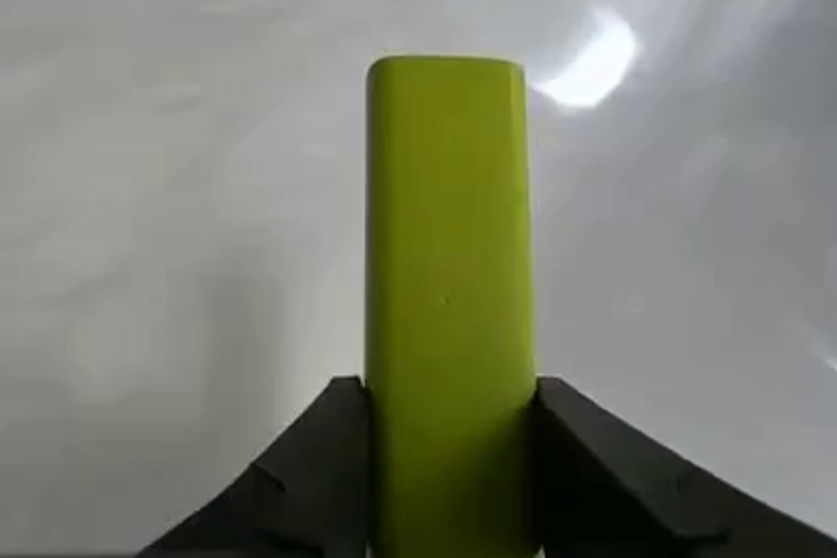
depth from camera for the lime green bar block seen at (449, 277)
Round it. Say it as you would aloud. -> Ten centimetres
